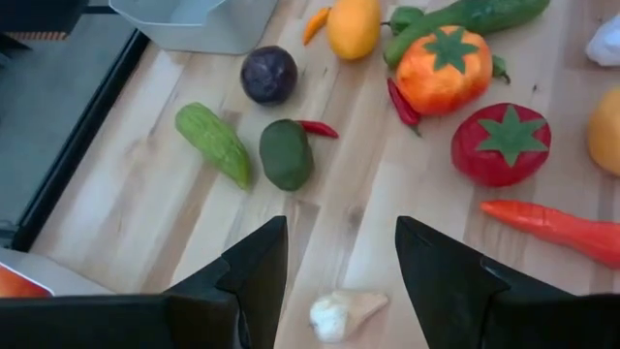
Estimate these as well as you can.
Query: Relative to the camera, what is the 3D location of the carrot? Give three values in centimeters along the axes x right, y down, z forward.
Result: (18.2, 3.7, 23.0)
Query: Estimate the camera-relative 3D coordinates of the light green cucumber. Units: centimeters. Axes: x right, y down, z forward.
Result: (-10.4, -3.7, 33.0)
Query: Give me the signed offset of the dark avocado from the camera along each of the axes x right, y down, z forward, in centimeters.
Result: (-2.6, -2.4, 30.0)
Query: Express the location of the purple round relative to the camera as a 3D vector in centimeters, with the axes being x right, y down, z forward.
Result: (-4.7, -11.1, 33.6)
